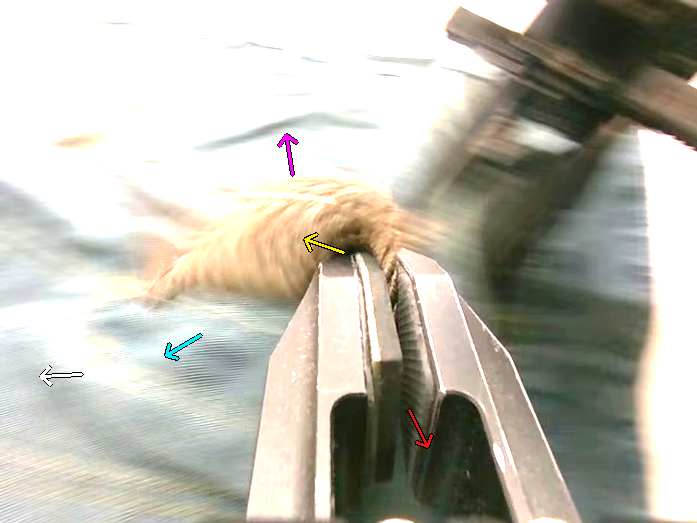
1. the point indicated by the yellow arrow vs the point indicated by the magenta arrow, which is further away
the point indicated by the magenta arrow
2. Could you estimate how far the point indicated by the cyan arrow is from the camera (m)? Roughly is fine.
~0.16 m
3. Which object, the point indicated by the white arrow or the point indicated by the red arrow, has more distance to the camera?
the point indicated by the white arrow
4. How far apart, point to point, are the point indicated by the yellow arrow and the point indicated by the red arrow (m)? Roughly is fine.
~0.05 m
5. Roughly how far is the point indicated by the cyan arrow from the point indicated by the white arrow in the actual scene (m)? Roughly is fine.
~0.05 m
